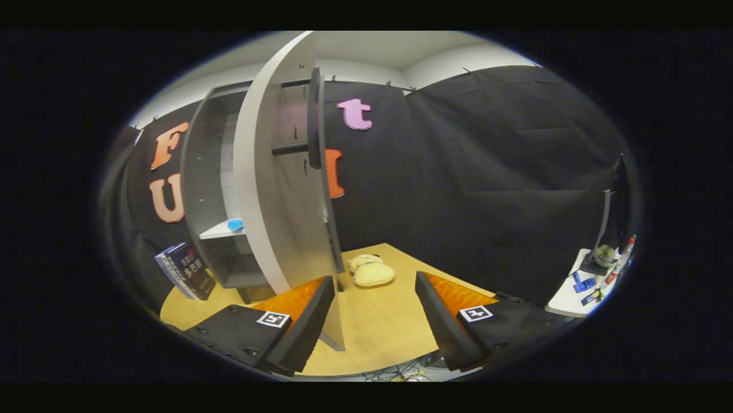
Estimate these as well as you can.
- Please give distance of point (227, 268) from the white shelf @ (220, 230). Give it in m. Leave out the unit.
= 0.217
- Between the white shelf @ (220, 230) and point (287, 317), which is nearer the lens?
= point (287, 317)
- Which is closer to the camera if you compare point (481, 315) and point (228, 135)?
= point (481, 315)
